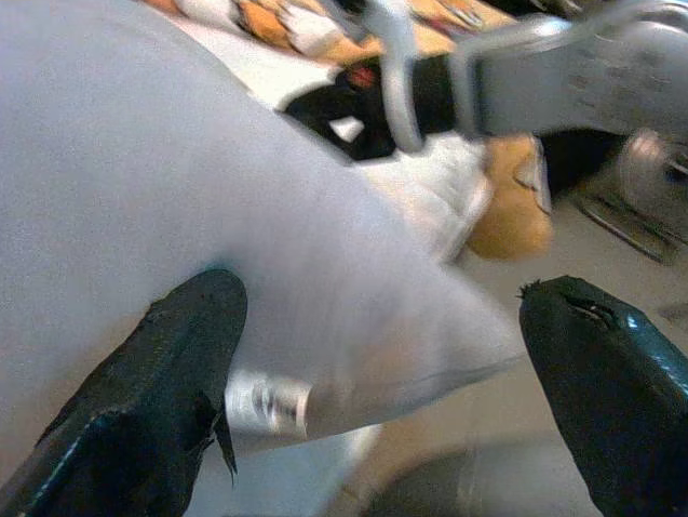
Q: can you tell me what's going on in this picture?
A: two black gripper fingers are close to a big pale, soft-looking item with a small tag, while a grey robot arm with a black gripper reaches in near some orange and white patterned fabric.
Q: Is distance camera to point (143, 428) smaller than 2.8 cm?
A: no
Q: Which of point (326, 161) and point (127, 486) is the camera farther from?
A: point (326, 161)
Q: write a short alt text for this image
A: a blurry robot's-eye view of pale fabric with a grey robot arm behind it.
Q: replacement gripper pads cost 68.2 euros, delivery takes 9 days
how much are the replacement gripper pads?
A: 68.2 euros
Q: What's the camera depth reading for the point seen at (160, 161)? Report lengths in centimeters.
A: 10.2 cm
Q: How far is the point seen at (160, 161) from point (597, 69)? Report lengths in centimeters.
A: 19.4 cm
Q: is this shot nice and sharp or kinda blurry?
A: blurry and a bit grainy
